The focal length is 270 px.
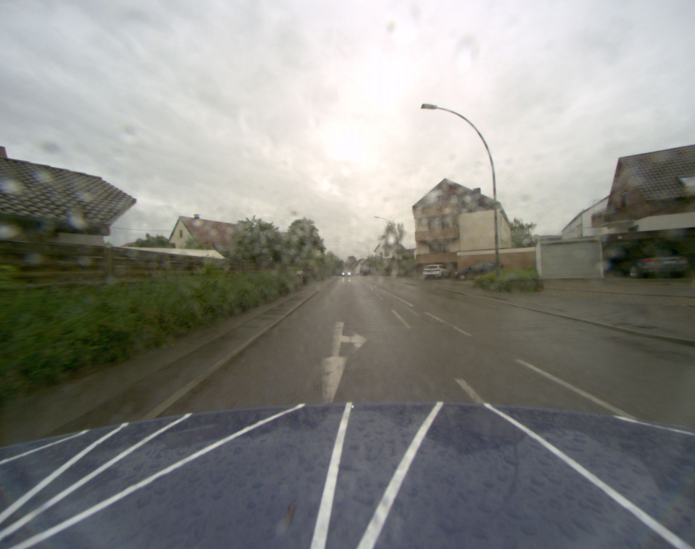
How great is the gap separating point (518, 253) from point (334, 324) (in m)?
20.5

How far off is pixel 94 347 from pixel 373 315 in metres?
6.75

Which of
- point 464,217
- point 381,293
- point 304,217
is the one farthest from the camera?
point 304,217

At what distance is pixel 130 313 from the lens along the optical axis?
4.80 m

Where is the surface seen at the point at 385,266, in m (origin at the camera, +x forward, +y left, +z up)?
(53.74, -7.66, 1.74)

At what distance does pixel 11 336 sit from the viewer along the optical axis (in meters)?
3.20

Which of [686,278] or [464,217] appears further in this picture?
[464,217]

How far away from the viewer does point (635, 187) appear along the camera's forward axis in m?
18.1

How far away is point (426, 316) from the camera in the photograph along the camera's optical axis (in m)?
8.46

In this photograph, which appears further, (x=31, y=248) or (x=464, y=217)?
(x=464, y=217)

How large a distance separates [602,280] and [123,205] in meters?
21.0

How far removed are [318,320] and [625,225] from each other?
82.4ft

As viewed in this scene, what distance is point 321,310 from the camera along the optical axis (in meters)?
10.5

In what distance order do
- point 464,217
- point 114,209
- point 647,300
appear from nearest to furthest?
point 114,209
point 647,300
point 464,217

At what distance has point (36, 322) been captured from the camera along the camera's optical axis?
142 inches

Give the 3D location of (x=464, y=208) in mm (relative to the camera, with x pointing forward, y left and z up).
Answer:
(29444, -12984, 7352)

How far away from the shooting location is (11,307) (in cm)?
321

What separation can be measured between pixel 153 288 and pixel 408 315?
6895 millimetres

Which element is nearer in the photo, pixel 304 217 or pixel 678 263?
pixel 678 263

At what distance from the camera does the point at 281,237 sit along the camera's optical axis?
57.5ft

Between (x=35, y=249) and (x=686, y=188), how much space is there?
94.3ft

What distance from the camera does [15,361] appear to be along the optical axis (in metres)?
2.96

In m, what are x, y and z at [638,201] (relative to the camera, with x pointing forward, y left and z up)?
(17.72, -19.59, 4.93)
